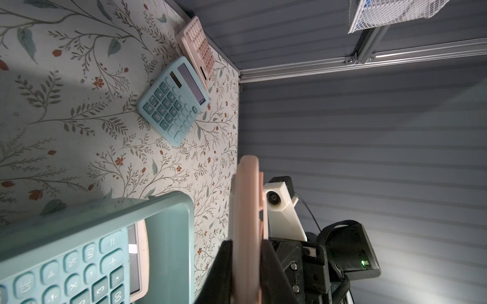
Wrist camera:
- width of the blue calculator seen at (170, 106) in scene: 117 mm.
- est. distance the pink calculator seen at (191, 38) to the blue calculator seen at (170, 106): 165 mm.
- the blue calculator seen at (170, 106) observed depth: 347 mm.
